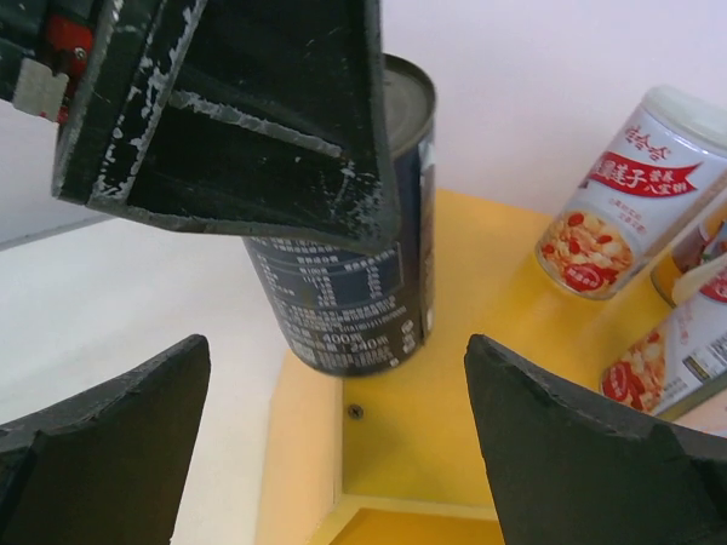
> Suppose the tin at 671,372 and a cup placed at the exact middle of the image trade positions. Which way does the tin at 671,372 travel, left or right?
left
> Of left or right, which half of the picture contains the part of the tin at 671,372?
right
